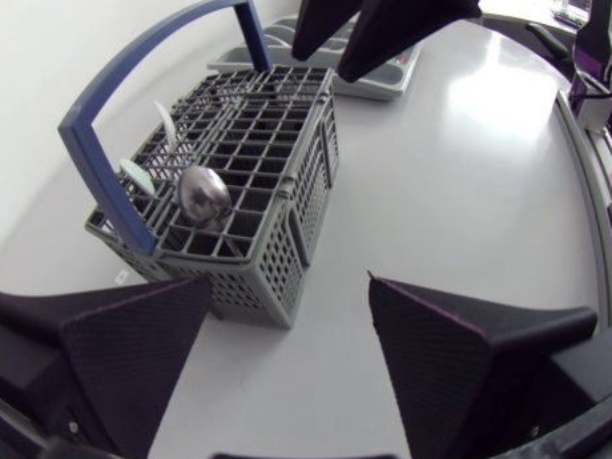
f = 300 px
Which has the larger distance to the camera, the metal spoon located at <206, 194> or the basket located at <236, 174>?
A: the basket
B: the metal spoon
A
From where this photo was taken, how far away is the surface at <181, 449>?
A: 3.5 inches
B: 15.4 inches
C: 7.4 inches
C
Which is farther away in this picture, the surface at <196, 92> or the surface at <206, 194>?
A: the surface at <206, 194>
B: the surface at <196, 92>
B
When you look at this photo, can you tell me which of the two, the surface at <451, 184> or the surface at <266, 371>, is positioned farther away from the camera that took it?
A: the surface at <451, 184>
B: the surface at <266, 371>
A
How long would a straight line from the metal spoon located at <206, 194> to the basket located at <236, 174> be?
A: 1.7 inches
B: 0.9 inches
A
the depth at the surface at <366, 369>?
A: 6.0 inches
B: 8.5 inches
B
